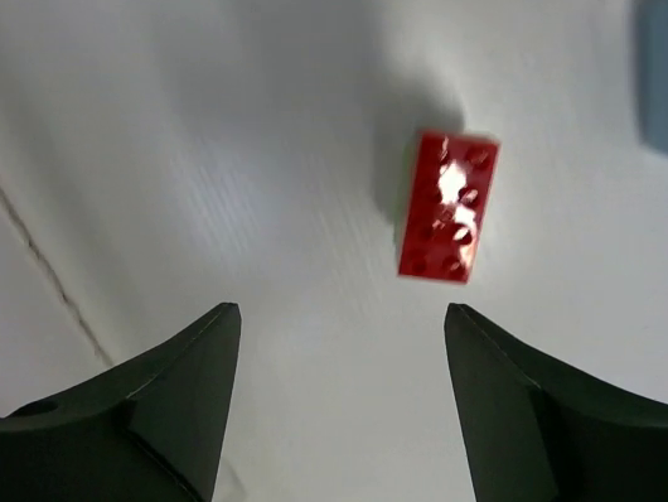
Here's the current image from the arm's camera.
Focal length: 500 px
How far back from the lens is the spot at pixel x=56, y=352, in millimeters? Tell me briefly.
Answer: Close to 310 mm.
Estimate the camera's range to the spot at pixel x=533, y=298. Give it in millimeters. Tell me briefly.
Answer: 282 mm, roughly.
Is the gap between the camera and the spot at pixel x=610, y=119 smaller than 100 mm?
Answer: Nope.
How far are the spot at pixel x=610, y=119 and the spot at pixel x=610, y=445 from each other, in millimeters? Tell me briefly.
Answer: Just about 233 mm.
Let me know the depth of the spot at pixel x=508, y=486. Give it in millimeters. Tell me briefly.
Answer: Somewhere near 92 mm.
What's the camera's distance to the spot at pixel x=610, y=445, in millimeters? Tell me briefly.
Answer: Close to 56 mm.
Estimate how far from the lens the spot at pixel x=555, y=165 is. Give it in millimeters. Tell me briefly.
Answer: It's roughly 253 mm from the lens.
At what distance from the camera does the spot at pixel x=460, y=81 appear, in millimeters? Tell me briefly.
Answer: That's 240 mm.
